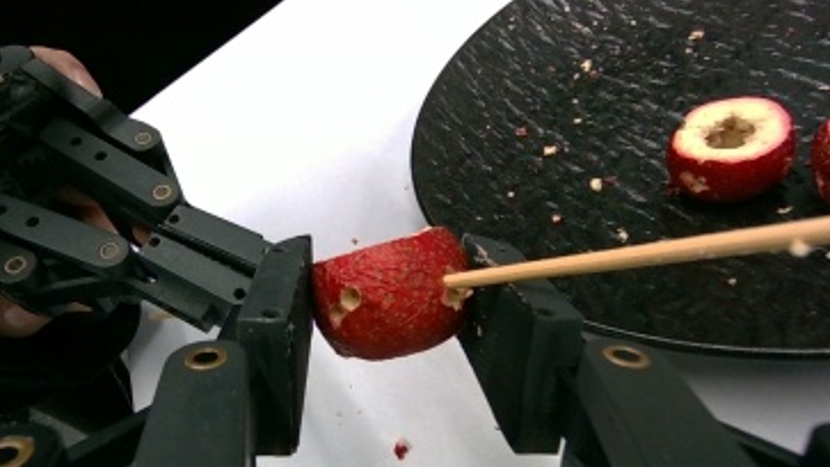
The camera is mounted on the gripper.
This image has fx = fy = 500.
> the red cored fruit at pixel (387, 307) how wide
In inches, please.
0.9 inches.
